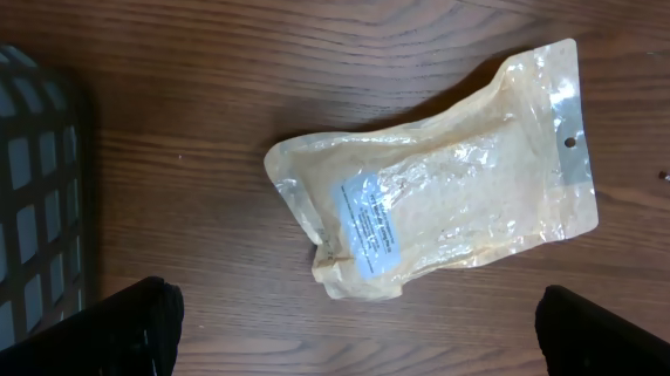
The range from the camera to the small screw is 32.5 centimeters.
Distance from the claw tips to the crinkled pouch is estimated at 18.5 centimeters.
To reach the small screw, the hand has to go right.
